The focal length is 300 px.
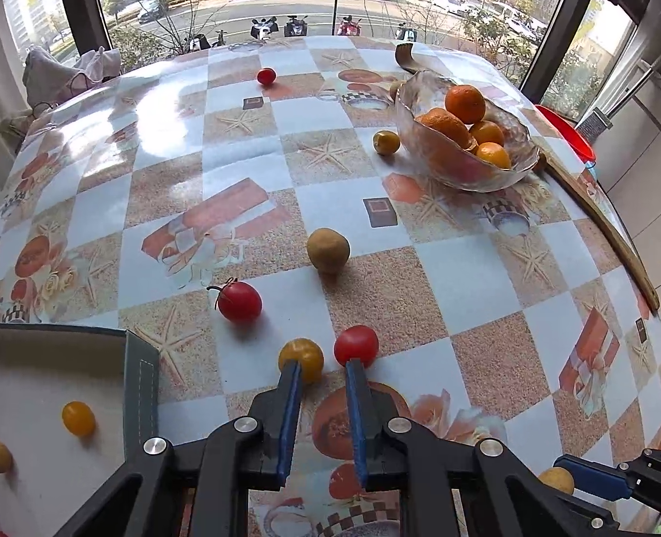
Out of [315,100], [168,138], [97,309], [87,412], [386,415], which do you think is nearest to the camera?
[386,415]

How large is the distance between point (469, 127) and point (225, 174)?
216mm

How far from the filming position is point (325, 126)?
0.243 meters

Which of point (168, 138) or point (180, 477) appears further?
point (168, 138)

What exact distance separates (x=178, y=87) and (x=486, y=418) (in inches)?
16.86

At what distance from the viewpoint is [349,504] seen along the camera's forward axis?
0.117 m

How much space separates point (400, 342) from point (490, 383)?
64mm

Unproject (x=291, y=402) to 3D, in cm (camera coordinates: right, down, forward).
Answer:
(-1.2, 4.3, 8.8)

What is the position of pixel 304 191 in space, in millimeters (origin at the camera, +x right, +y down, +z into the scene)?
(-18, -54, 205)

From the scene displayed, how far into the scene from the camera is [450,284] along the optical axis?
18.0 cm

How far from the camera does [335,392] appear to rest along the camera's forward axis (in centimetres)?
14.5

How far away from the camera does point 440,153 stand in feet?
0.606

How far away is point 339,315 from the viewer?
166 millimetres

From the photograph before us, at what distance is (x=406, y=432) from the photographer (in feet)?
0.238

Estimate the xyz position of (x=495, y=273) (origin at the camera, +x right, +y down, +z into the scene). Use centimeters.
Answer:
(11.5, 0.2, 18.7)

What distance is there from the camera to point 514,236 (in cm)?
20.6

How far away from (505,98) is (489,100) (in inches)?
6.42

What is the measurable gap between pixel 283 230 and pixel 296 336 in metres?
0.070

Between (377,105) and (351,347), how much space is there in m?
0.243

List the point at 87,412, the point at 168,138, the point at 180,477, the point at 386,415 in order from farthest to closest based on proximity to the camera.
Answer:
the point at 168,138 → the point at 87,412 → the point at 386,415 → the point at 180,477

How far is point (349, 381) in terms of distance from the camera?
104mm

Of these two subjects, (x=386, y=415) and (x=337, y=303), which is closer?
(x=386, y=415)

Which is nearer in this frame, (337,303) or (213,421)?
(213,421)
